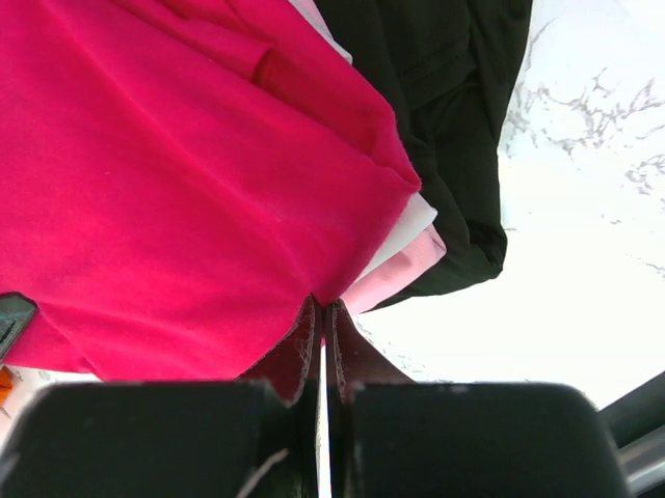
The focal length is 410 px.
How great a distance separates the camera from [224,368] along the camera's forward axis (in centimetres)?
18.3

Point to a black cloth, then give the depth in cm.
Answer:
(447,125), 19.2 cm

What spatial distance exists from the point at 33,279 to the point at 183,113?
117 millimetres

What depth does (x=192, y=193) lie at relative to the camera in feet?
0.541

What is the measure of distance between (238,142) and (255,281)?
0.180 ft

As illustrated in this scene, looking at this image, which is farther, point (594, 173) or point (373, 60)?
point (594, 173)

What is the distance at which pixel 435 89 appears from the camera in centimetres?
18.2

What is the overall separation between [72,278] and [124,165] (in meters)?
0.063

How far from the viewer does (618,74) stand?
0.573 feet

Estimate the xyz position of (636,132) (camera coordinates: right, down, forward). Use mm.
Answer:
(136, -52, 178)

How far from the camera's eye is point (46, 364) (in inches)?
8.94

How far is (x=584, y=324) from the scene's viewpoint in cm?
20.6

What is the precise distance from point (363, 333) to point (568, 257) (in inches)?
4.61

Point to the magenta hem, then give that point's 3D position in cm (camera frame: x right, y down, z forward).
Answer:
(325, 291), at (-0.2, 1.5, 15.4)

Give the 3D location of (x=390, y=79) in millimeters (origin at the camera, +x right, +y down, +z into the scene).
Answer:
(24, -70, 166)

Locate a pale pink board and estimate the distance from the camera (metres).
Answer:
(400, 272), 0.169 metres

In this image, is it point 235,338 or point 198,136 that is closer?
point 198,136

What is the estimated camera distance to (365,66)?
0.537 feet

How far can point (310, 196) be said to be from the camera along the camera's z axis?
150 millimetres

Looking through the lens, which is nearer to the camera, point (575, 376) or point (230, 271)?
point (230, 271)
